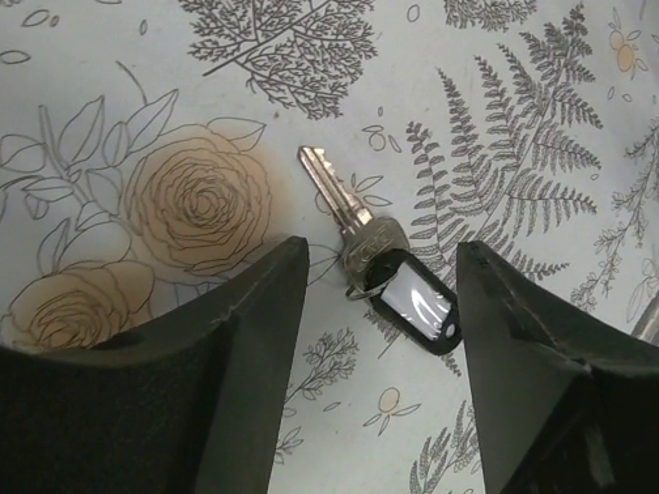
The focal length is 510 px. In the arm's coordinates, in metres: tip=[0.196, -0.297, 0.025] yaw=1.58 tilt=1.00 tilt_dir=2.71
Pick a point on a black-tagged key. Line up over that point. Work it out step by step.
Black-tagged key: at (387, 272)
Spot straight below the gripper: (355, 246)
Offset right in the picture: about 0.011 m
Offset up in the picture: about -0.009 m
Picture right, in the arm's axes = (cos(yaw), sin(yaw)) = (cos(1.58), sin(1.58)) = (-0.009, 1.000)
Picture up, in the arm's axes = (-sin(yaw), cos(yaw)) = (-1.000, -0.009)
Move = offset right * picture right + offset up * picture up = 0.011 * (-0.009, 1.000) + (-0.009) * (-1.000, -0.009) = (0.009, 0.011) m
New position = tip + move = (0.196, -0.297) + (0.009, 0.011) = (0.205, -0.286) m
Distance to move = sqrt(0.009^2 + 0.011^2) = 0.014 m
Lined up before moving (within 0.02 m)? 0.014 < 0.02, so yes
